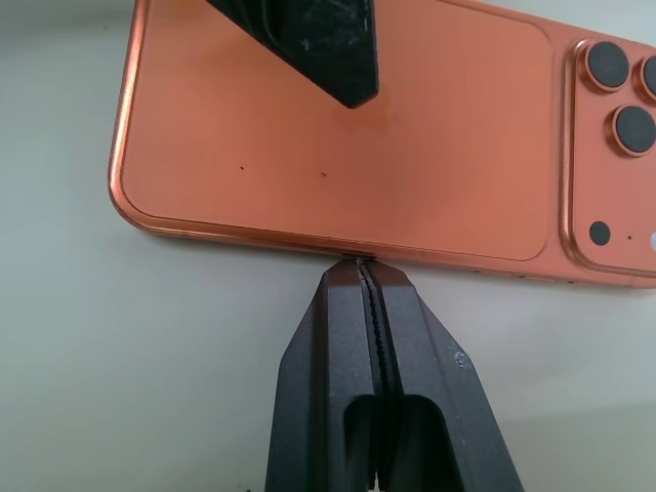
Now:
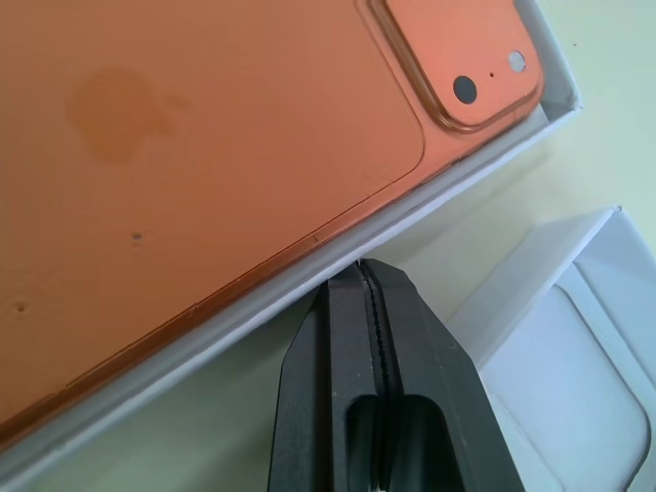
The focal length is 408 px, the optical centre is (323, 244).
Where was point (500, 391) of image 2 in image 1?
out of view
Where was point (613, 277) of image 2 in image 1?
out of view
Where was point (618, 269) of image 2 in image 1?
out of view
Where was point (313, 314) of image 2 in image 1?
on the gripper
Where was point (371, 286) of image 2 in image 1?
on the gripper
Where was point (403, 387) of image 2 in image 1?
on the gripper
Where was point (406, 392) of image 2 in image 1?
on the gripper
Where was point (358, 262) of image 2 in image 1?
on the gripper
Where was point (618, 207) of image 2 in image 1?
out of view
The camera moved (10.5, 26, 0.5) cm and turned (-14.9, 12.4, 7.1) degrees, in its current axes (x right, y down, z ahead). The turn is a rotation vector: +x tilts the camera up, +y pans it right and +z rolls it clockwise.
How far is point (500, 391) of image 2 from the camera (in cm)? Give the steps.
In image 1: out of view, so can't triangulate
Depth by eye ≈ 10.9 cm
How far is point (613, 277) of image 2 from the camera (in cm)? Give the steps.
In image 1: out of view, so can't triangulate
Depth by eye ≈ 11.4 cm
